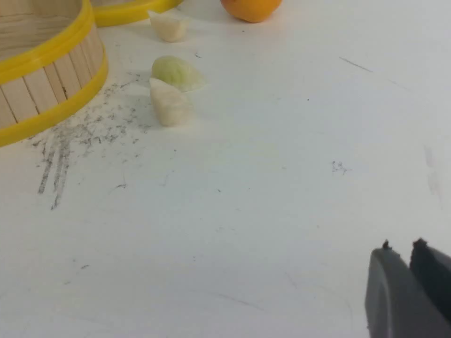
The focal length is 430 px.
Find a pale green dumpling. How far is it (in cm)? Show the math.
Pixel: (173, 71)
Edge pixels: (154, 61), (202, 85)
Size in the image = √((202 − 154)² + (85 − 61)²) = 54 px
Real size ≈ 5.2 cm
Depth = focal length × real size ÷ size in the image = 430 × 5.2 ÷ 54 = 41.4 cm
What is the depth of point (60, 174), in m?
0.341
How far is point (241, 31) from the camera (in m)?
0.501
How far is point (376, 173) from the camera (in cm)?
31.5
